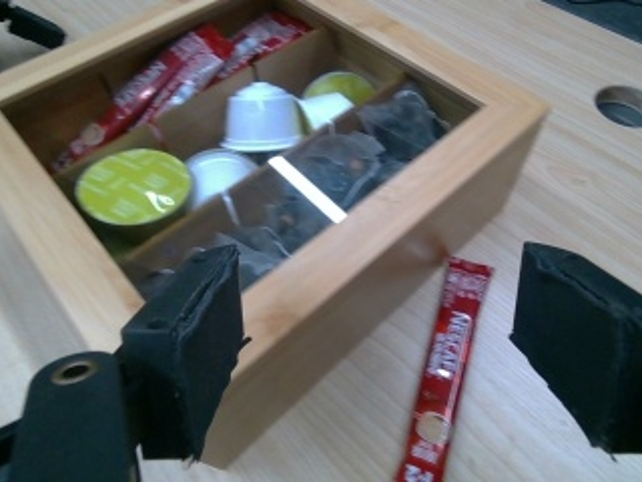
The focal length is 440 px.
If this image were shown on a transparent display and viewed from its front, is the red sachet at pixel <468, 276> to the right or left of the lid at pixel <135, 185>?
[A] left
[B] right
Answer: B
If the red sachet at pixel <468, 276> were shoved straight toward the lid at pixel <135, 185>, which way would it slide in the camera's view, right or left?
[A] left
[B] right
Answer: A
If y grows downward from the top of the photo, does the lid at pixel <135, 185> have a bigger y than the red sachet at pixel <468, 276>?
[A] no
[B] yes
Answer: A
